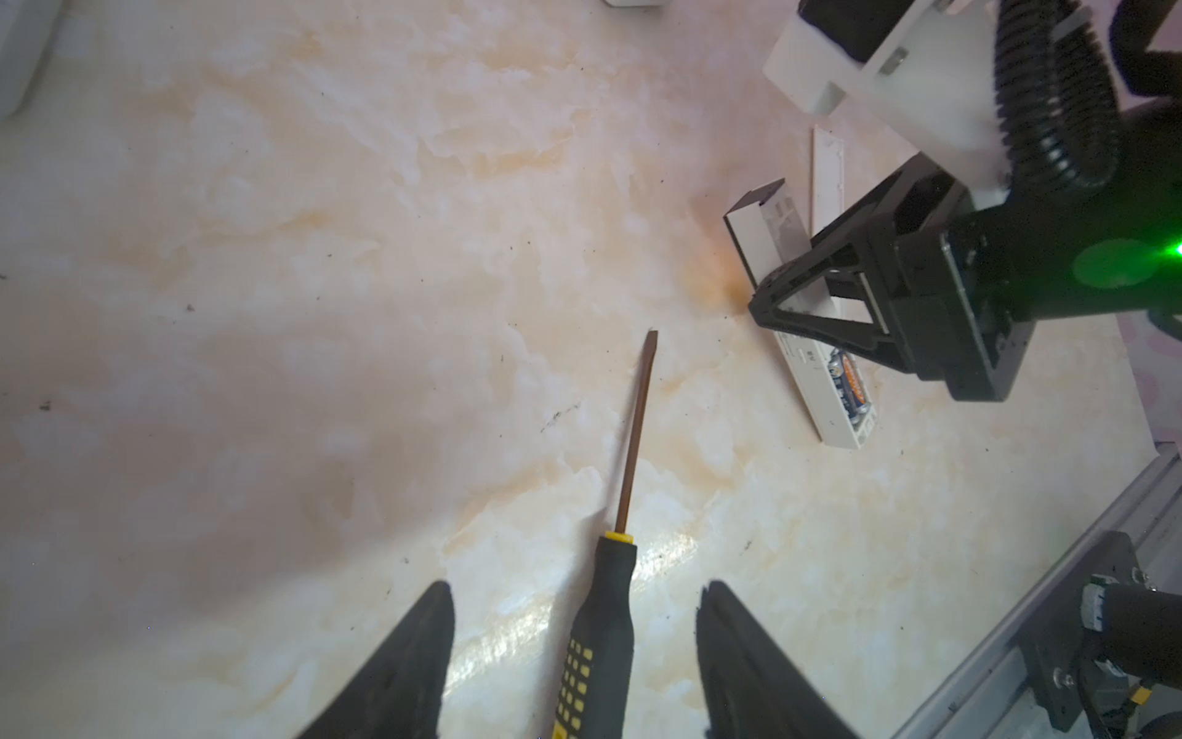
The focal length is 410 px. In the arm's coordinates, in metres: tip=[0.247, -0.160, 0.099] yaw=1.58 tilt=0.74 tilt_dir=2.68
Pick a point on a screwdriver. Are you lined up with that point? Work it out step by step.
Screwdriver: pixel (597, 670)
Going straight down, the gripper lands at: (489, 533)
Offset right in the image ≈ 0.041 m
Offset up in the image ≈ -0.048 m
Image right, in the arm's axes = (cos(yaw), sin(yaw)) = (cos(1.58), sin(1.58)) = (-0.009, 1.000)
Image up, in the arm's axes = (-sin(yaw), cos(yaw)) = (-1.000, -0.009)
Move = offset right · image right + offset up · image up = 0.041 · (-0.009, 1.000) + (-0.048) · (-1.000, -0.009) = (0.048, 0.041) m
Target = tip + move = (0.247, -0.160) + (0.048, 0.041) = (0.295, -0.119) m
Length of the move = √(0.048² + 0.041²) = 0.063 m
Lined up (within 0.02 m)? 0.063 ≥ 0.02, so no
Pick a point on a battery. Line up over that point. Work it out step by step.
Battery: pixel (847, 383)
Going straight down, the gripper lands at: (489, 533)
Offset right in the image ≈ 0.204 m
Offset up in the image ≈ 0.068 m
Image right, in the arm's axes = (cos(yaw), sin(yaw)) = (cos(1.58), sin(1.58)) = (-0.009, 1.000)
Image up, in the arm's axes = (-sin(yaw), cos(yaw)) = (-1.000, -0.009)
Move = offset right · image right + offset up · image up = 0.204 · (-0.009, 1.000) + 0.068 · (-1.000, -0.009) = (-0.070, 0.203) m
Target = tip + move = (0.247, -0.160) + (-0.070, 0.203) = (0.177, 0.043) m
Length of the move = √((-0.070)² + 0.203²) = 0.215 m
Lined up before moving (within 0.02 m)? 0.215 ≥ 0.02, so no
